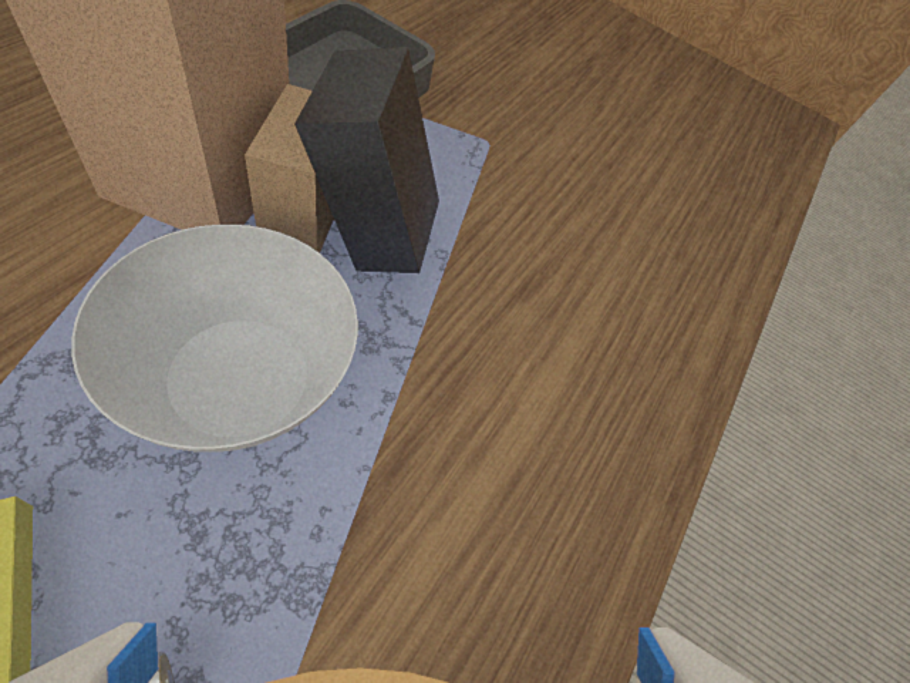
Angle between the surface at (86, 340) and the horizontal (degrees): 75°
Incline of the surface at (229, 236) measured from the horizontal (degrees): 76°
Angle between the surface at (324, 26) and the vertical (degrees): 0°
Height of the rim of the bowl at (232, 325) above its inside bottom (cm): 5.8 cm
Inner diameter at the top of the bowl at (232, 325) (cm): 13.4 cm
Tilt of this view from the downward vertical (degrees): 34°
